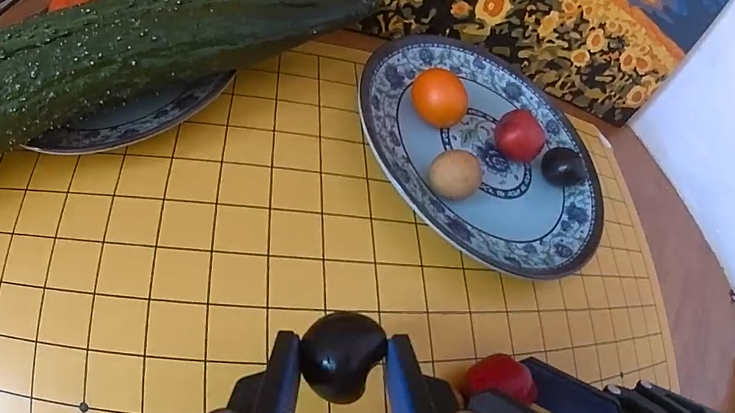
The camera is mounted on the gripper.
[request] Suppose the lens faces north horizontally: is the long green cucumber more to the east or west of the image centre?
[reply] west
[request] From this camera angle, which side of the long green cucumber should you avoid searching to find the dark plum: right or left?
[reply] left
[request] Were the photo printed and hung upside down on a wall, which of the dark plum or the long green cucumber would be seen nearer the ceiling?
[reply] the dark plum
